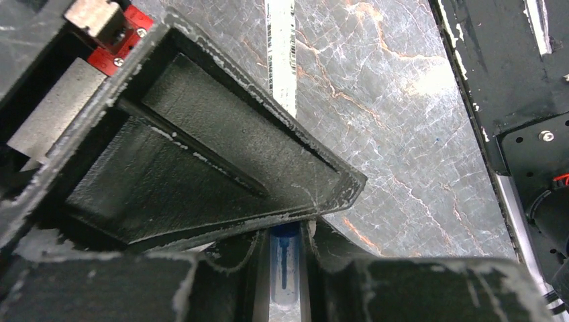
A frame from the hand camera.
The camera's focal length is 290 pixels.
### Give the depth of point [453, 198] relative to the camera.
approx. 32.5cm

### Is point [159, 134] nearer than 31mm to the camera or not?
no

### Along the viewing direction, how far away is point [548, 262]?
approx. 31.9cm

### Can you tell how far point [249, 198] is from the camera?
approx. 9.3cm

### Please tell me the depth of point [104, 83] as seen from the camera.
approx. 7.5cm

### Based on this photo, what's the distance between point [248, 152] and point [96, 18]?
approx. 4.9cm

